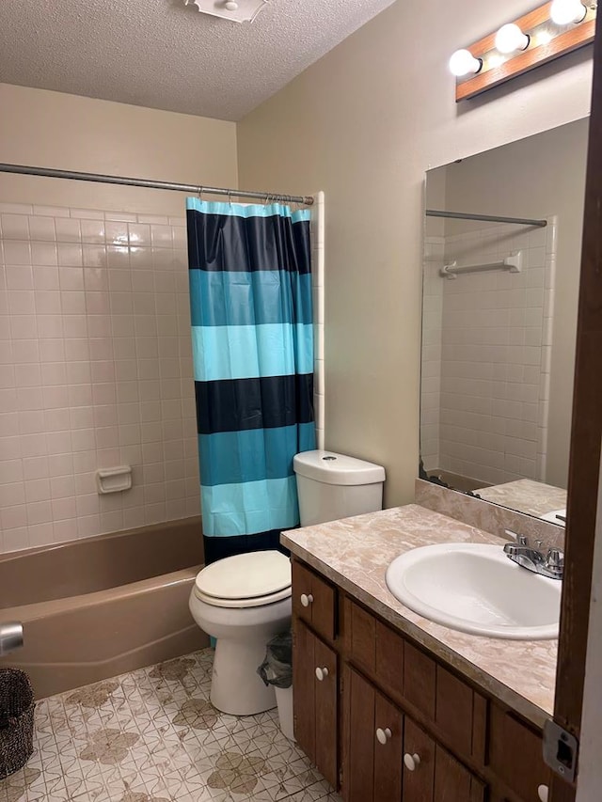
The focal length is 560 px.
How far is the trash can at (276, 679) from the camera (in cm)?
197.3
